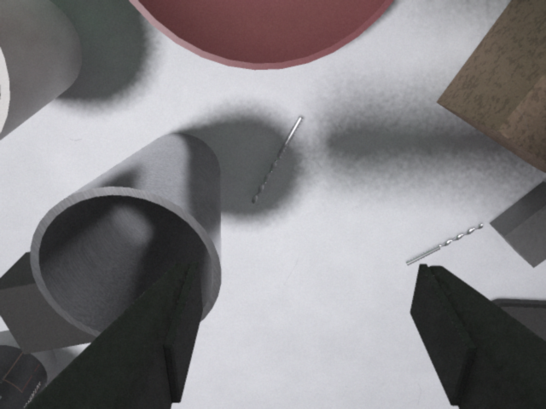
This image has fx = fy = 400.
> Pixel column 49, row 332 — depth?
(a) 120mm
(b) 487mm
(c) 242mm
c
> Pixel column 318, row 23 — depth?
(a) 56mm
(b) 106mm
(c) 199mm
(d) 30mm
c
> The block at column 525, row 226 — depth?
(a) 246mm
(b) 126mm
a
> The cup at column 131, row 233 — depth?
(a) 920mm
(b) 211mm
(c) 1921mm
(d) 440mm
b
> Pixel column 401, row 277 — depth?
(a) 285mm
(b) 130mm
a
